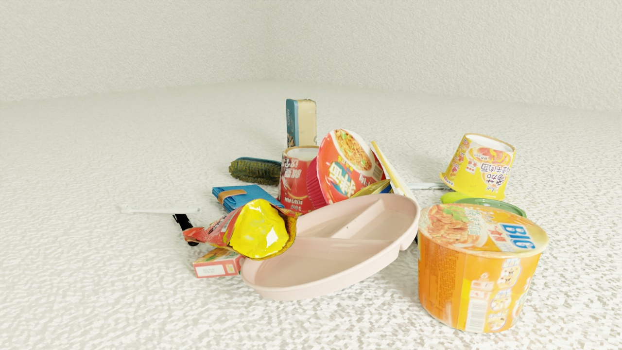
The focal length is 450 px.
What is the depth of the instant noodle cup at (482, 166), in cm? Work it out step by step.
Edge pixels: (439, 173), (504, 190)
Physical size across the view ≈ 14.3 cm
Size in pixels = sqrt((504 - 439)^2 + (190 - 173)^2) = 67 px
Distance from the camera = focal length * physical size / size in pixels = 450 * 14.3 / 67 = 96.0 cm
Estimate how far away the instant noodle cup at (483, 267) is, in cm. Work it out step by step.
Edge pixels: (417, 242), (548, 242)
Physical size across the view ≈ 16.1 cm
Size in pixels = 548 - 417 = 131 px
Distance from the camera = focal length * physical size / size in pixels = 450 * 16.1 / 131 = 55.3 cm
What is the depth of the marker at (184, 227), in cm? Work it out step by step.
Edge pixels: (178, 213), (196, 245)
Physical size across the view ≈ 6.2 cm
Size in pixels = sqrt((196 - 178)^2 + (245 - 213)^2) = 37 px
Distance from the camera = focal length * physical size / size in pixels = 450 * 6.2 / 37 = 75.4 cm
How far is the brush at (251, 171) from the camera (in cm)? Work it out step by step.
Edge pixels: (228, 167), (280, 174)
Physical size across the view ≈ 12.0 cm
Size in pixels = sqrt((280 - 228)^2 + (174 - 167)^2) = 52 px
Distance from the camera = focal length * physical size / size in pixels = 450 * 12.0 / 52 = 103.8 cm
